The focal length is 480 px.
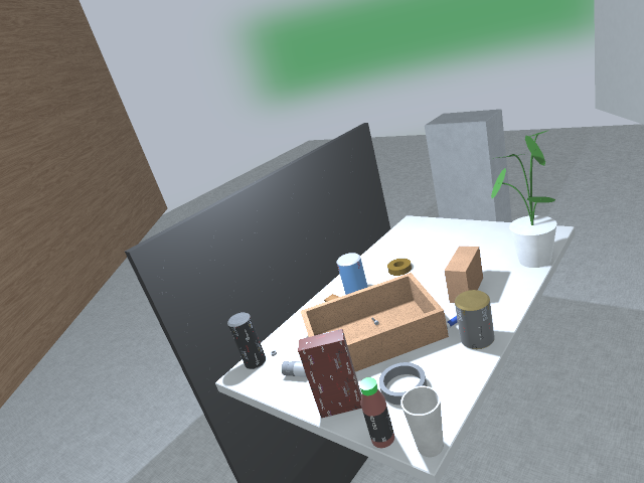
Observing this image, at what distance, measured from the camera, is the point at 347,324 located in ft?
4.00

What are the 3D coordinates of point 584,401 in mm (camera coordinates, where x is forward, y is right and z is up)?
(1798, 1027, -631)

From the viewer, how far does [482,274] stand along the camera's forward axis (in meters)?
1.24

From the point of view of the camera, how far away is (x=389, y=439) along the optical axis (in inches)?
33.44

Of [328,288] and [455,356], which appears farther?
[328,288]

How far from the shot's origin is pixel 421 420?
0.76 meters

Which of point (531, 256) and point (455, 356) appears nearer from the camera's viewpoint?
point (455, 356)

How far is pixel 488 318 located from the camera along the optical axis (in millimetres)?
981

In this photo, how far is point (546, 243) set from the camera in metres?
1.18

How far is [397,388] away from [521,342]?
1.46 m

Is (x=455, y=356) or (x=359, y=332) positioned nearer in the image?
(x=455, y=356)

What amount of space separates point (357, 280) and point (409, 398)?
19.54 inches

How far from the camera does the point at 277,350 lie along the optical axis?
1204mm

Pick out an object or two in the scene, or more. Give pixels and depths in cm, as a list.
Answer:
- can (474,319): 97.3 cm

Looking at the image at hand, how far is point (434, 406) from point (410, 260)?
0.67 meters

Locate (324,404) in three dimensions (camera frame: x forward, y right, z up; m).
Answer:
(0.943, 0.006, -0.320)

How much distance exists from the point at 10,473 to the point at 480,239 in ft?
7.84

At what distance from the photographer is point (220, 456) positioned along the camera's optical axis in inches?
81.86
